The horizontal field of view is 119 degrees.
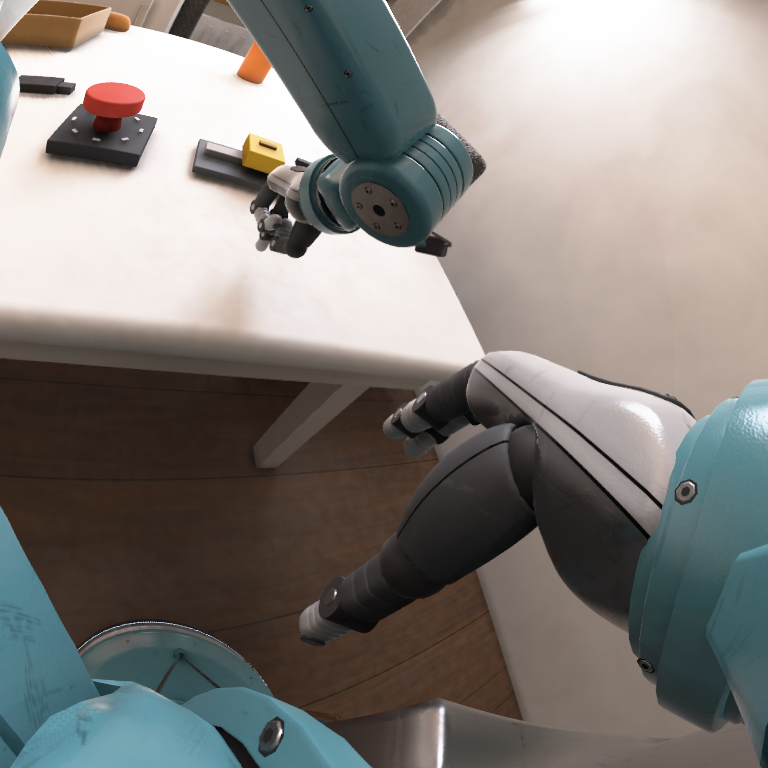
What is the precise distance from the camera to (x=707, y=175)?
0.732 metres

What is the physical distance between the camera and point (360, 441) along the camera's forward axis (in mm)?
1362

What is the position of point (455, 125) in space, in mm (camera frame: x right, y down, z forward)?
(372, -1345, 1578)

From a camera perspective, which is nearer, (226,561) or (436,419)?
(436,419)

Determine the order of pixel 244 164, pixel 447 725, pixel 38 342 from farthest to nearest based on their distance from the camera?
pixel 244 164 > pixel 38 342 > pixel 447 725

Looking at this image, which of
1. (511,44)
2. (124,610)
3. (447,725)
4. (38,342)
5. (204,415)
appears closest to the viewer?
(447,725)

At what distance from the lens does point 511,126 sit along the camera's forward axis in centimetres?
132.4

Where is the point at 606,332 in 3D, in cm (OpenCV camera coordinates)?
(72.7, -16.8, 105.3)

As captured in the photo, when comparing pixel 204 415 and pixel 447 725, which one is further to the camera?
pixel 204 415

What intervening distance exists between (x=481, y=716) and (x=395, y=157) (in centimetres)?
23.7

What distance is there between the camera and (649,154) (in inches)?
34.71

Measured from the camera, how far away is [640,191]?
93.0cm

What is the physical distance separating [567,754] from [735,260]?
4.169 feet

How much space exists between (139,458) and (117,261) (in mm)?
751

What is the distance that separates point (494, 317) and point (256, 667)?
143.1cm

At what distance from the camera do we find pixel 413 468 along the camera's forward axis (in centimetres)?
145.6

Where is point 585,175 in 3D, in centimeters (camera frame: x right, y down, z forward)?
(75.0, -77.6, 108.5)

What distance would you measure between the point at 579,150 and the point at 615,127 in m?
0.184

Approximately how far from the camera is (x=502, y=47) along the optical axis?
1321mm

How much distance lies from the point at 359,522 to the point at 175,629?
72.5 centimetres

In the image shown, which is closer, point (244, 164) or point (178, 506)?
point (244, 164)

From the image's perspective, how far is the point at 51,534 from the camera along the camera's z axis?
585 millimetres

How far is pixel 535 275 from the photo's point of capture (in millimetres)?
1264
